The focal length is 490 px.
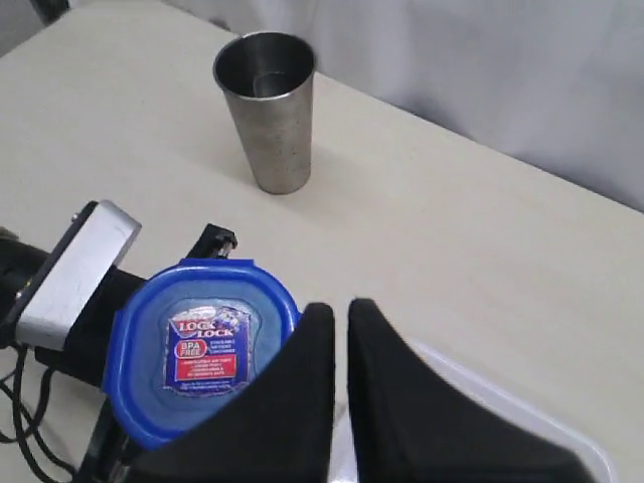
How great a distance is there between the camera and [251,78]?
47.2 cm

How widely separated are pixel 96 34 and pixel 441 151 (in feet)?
1.713

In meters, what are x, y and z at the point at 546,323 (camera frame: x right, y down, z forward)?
(0.204, 0.091, 0.451)

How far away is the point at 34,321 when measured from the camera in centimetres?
25.2

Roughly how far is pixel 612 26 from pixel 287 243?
341mm

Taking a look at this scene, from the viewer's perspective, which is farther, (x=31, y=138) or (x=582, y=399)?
(x=31, y=138)

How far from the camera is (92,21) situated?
2.432 feet

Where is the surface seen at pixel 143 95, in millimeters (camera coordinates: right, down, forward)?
(-230, -165, 646)

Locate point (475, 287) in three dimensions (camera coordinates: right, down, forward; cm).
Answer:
(14.7, 6.2, 47.5)

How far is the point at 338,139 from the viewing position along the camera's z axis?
597 mm

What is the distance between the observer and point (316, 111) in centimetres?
62.6

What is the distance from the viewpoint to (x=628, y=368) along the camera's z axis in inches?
16.70

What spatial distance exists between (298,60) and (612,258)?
355 mm

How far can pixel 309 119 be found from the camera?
1.531 ft

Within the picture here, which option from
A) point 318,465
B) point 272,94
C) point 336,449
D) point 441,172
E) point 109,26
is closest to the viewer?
point 318,465

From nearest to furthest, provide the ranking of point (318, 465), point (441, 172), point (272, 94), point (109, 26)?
point (318, 465) < point (272, 94) < point (441, 172) < point (109, 26)

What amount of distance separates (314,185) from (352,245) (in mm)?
89

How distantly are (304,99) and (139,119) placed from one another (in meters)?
0.286

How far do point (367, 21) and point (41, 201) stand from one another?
1.350 ft

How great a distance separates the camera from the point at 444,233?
513mm

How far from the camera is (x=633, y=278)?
0.472 meters

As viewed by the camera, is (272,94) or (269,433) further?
(272,94)

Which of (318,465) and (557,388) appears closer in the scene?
(318,465)
